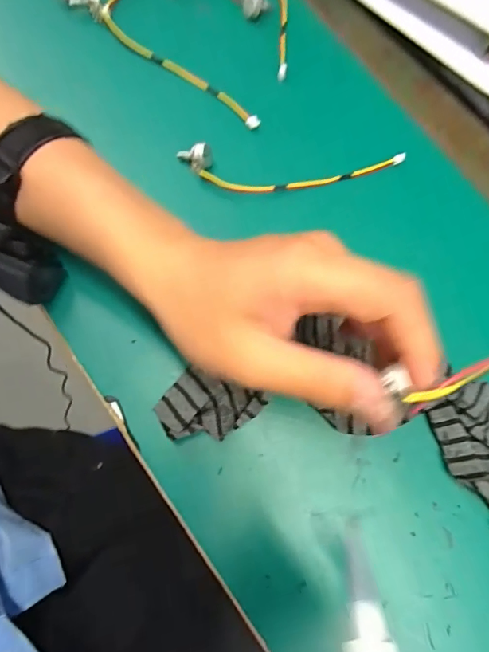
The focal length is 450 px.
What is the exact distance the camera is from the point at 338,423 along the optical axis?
0.906 ft

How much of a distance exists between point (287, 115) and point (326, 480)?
305 millimetres

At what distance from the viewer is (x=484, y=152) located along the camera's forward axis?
338 millimetres

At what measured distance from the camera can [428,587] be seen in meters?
0.262

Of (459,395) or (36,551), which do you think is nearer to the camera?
(459,395)

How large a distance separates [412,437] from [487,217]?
167 millimetres

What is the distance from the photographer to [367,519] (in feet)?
0.882

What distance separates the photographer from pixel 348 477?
10.84 inches

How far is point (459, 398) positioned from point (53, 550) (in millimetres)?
354

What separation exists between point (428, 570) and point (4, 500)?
13.72 inches

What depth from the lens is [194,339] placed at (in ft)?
0.659

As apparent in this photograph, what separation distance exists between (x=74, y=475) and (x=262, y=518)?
0.255m

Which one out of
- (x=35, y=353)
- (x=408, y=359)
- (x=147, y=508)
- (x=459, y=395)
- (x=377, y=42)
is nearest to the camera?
(x=408, y=359)

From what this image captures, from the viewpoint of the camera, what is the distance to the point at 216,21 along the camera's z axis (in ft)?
1.194

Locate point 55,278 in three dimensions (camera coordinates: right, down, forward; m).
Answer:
(-0.122, -0.031, 0.289)

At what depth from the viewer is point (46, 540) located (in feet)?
1.282

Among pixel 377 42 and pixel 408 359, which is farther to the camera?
pixel 377 42

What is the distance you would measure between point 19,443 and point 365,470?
375mm

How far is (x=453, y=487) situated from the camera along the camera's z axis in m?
0.277

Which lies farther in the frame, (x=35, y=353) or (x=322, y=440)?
(x=35, y=353)

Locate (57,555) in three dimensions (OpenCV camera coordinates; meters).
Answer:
(-0.164, 0.201, 0.393)

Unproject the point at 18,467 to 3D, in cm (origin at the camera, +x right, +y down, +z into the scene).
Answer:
(-22.4, 14.0, 44.3)

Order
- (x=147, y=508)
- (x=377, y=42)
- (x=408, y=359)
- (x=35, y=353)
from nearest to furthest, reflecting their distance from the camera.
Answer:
(x=408, y=359) → (x=377, y=42) → (x=147, y=508) → (x=35, y=353)
